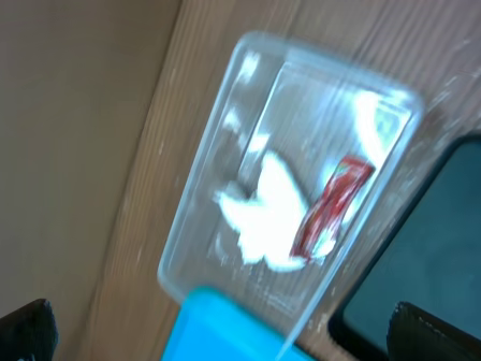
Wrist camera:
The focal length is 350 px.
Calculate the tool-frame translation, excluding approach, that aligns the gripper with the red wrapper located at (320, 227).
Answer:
Shift 11.4 cm right and 13.3 cm down.
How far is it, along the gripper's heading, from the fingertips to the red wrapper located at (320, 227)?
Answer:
27.8 cm from the fingertips.
